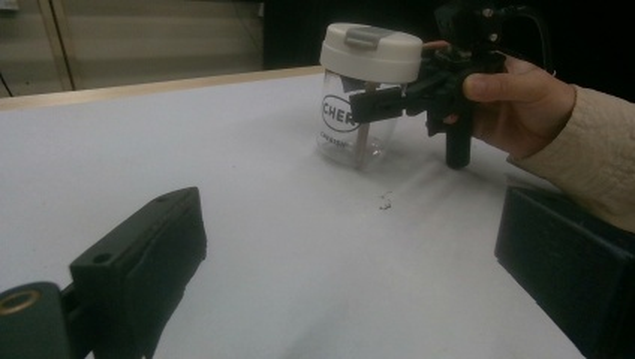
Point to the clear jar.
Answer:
(352,130)

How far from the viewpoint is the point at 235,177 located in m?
0.267

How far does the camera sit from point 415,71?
0.835ft

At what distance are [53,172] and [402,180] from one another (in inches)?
11.06

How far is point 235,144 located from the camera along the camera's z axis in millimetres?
315

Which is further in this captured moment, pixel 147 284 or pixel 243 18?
pixel 243 18

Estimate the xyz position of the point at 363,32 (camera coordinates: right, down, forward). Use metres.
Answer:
(0.033, -0.109, 0.238)

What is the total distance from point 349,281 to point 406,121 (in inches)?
11.60

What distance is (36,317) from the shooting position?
0.051m

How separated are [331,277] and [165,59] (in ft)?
5.260

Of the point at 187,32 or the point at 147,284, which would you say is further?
the point at 187,32

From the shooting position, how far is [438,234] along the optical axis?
24.2cm

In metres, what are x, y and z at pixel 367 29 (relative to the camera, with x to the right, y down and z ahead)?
(0.039, -0.118, 0.253)

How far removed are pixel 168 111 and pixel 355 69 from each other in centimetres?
22.3

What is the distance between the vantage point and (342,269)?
19.8 cm

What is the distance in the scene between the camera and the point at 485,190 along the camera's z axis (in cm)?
30.7

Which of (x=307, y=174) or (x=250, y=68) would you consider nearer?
(x=307, y=174)

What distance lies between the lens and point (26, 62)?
1.100 meters
